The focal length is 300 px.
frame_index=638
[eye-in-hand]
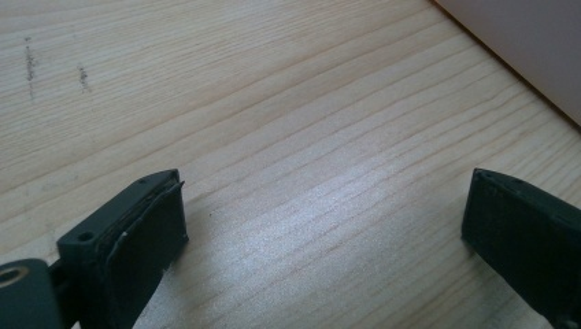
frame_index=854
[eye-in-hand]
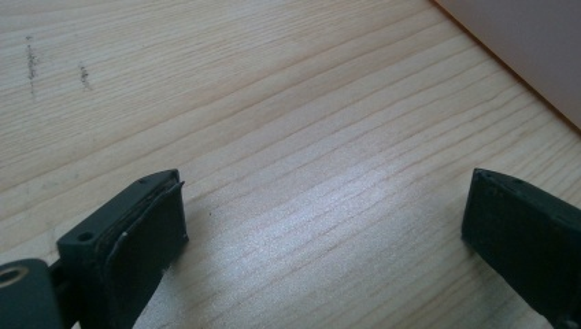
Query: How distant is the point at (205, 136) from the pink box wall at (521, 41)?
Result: 13.7 cm
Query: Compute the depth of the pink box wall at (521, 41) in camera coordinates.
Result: 12.4 cm
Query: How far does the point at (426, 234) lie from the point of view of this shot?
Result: 10.2 cm
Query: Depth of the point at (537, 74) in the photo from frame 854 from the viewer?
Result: 12.4 cm
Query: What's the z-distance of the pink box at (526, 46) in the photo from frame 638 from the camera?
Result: 12.4 cm
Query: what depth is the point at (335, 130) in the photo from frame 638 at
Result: 12.0 cm
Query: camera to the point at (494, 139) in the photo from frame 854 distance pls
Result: 11.8 cm
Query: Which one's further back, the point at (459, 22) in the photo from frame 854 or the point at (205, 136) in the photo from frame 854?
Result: the point at (459, 22) in the photo from frame 854
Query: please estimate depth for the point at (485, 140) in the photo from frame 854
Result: 11.8 cm
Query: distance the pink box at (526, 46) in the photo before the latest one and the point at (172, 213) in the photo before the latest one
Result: 15.1 cm
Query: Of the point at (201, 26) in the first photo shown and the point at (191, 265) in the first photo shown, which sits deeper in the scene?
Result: the point at (201, 26) in the first photo shown
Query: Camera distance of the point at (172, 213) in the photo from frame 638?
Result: 7.8 cm
